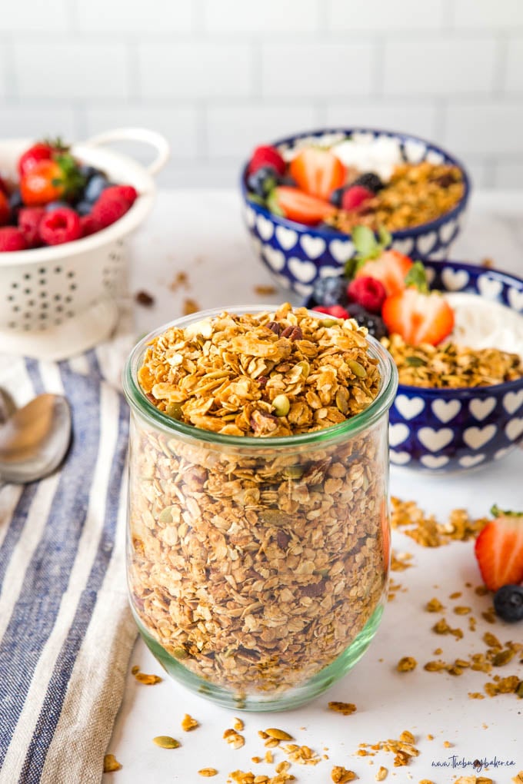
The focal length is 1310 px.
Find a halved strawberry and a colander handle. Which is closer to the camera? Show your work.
Halved strawberry: pixel (418, 316), depth ≈ 70.1 cm
Colander handle: pixel (137, 137), depth ≈ 83.5 cm
Compare the depths: 70.1 < 83.5
Answer: halved strawberry
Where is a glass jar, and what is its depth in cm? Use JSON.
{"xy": [258, 547], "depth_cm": 51.9}
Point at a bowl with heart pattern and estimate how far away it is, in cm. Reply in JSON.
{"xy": [336, 246], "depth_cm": 76.9}
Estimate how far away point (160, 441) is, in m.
0.529
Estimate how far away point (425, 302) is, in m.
0.702
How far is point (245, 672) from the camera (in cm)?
54.1
